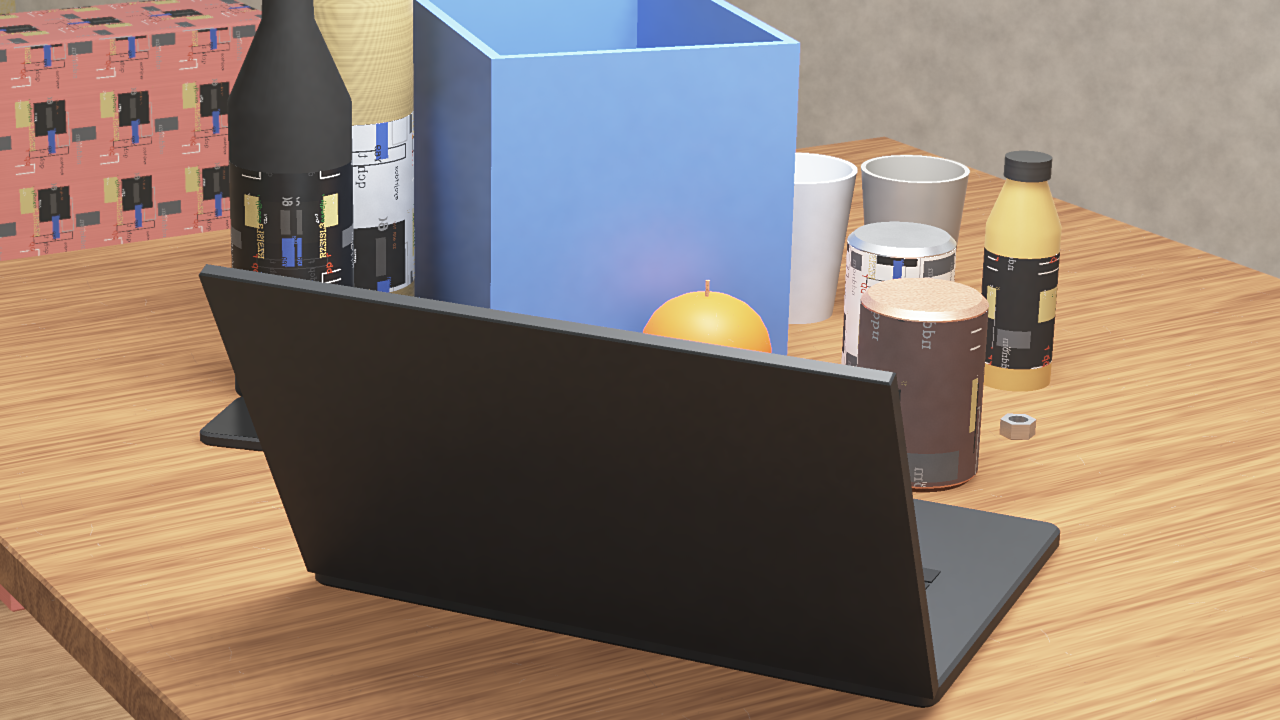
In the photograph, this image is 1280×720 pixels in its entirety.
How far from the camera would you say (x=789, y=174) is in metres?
1.721

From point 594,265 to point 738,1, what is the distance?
361.1 cm

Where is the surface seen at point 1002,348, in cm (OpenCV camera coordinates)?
(23.2, -0.7, 173.9)

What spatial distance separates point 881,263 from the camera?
1619 millimetres

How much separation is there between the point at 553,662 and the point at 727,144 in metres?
0.466

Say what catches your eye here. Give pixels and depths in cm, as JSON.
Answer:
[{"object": "nut", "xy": [1017, 426], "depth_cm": 165.8}, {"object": "bottle", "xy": [1021, 276], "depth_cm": 172.1}]

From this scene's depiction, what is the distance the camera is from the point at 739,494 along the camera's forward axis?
124.5 centimetres

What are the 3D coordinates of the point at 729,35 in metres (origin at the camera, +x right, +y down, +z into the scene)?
(0.059, -0.214, 1.791)

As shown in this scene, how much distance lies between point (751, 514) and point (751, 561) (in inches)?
1.35

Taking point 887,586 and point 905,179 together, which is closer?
point 887,586

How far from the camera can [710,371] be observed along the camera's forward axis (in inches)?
46.96

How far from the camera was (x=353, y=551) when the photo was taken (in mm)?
1398

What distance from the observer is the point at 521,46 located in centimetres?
194.6

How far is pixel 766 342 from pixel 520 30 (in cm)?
39.0

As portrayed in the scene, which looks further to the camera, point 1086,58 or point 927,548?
point 1086,58

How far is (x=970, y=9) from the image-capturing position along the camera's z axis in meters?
5.027

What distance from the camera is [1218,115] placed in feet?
15.949

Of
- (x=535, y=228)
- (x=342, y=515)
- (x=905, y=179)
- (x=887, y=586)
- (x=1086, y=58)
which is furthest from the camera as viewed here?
(x=1086, y=58)
